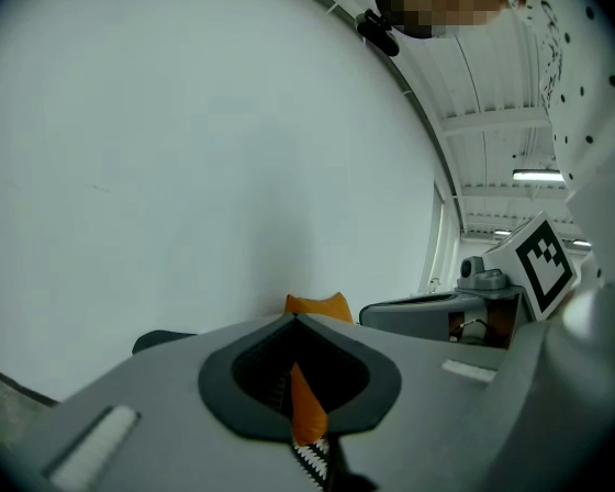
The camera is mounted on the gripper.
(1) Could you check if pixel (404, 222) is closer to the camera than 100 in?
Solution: yes
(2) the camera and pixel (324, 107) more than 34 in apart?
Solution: no
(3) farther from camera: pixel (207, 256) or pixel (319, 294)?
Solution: pixel (319, 294)
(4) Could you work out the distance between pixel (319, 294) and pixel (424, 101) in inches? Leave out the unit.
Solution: 75.8
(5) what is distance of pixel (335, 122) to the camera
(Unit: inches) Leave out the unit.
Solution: 25.4
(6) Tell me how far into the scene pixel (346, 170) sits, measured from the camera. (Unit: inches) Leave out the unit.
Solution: 28.5
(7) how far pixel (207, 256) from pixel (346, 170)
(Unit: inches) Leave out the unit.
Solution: 26.7
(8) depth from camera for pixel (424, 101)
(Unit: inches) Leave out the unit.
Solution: 42.1
